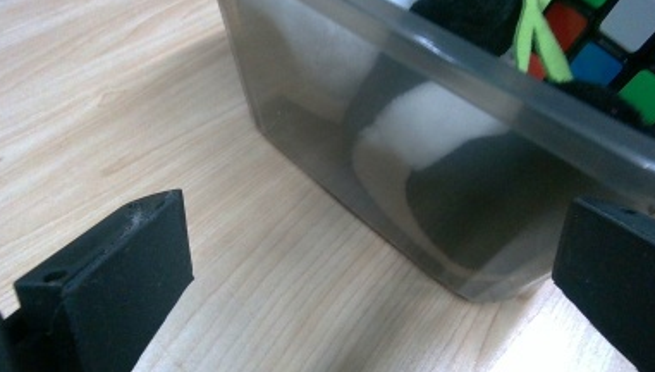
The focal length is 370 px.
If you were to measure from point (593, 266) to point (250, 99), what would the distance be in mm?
187

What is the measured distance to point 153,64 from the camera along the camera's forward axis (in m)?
0.29

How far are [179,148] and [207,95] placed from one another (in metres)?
0.05

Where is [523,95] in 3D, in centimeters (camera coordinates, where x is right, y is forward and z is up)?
(4.5, 8.4, 2.1)

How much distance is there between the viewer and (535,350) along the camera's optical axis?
17.5 centimetres

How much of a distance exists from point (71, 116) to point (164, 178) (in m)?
0.09

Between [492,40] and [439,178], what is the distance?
4.9 centimetres

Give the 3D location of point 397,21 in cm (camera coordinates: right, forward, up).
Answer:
(1.9, 9.9, 4.3)

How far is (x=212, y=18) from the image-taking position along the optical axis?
327mm

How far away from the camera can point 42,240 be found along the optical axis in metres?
0.20

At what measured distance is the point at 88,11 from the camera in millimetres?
324

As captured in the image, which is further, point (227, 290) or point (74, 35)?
point (74, 35)

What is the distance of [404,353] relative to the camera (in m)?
0.17

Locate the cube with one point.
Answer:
[643, 38]

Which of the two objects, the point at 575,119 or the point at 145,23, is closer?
the point at 575,119

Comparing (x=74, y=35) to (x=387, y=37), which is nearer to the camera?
(x=387, y=37)

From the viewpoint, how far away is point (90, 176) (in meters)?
0.22

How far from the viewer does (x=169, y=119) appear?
0.25m
